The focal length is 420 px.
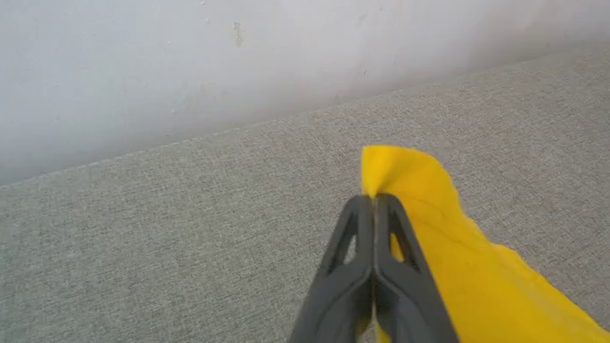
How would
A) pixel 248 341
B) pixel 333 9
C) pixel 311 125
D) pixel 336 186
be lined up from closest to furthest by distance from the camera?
pixel 248 341 < pixel 336 186 < pixel 311 125 < pixel 333 9

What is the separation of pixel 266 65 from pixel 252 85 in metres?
0.02

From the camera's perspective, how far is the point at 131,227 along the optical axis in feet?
0.77

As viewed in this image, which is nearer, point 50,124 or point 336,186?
point 336,186

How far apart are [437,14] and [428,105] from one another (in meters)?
0.12

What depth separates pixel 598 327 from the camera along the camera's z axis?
7.44 inches

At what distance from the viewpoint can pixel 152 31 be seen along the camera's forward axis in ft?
1.05

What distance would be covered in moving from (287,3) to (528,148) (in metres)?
0.21

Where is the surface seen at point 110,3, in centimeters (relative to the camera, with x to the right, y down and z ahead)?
(-12.5, -11.0, 29.6)

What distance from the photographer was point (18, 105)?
0.34m

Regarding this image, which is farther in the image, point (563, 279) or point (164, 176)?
point (164, 176)

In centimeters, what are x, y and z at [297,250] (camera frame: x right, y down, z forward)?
(-0.4, 3.9, 22.3)

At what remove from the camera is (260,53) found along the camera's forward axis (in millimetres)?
362

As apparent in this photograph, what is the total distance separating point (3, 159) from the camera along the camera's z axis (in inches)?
14.58

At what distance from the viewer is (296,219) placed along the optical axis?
0.776ft

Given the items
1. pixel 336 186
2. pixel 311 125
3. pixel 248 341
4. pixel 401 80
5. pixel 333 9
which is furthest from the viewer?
pixel 401 80

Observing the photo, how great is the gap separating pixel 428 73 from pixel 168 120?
10.15 inches

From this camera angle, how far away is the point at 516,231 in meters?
0.23

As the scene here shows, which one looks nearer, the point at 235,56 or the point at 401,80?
the point at 235,56

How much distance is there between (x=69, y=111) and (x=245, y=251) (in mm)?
214

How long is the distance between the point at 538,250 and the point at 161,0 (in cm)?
28.7

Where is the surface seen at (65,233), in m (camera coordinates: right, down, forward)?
(-0.114, 0.030, 0.232)

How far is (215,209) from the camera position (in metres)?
0.24
